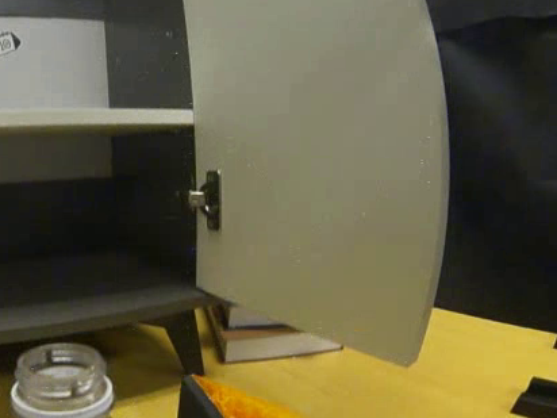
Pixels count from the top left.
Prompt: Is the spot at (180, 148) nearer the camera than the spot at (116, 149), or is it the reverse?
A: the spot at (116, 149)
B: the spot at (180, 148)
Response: B

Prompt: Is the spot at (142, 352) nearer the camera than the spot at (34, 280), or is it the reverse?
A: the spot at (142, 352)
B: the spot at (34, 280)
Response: B

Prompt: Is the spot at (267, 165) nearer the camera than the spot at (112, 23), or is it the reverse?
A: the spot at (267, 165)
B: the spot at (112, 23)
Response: A

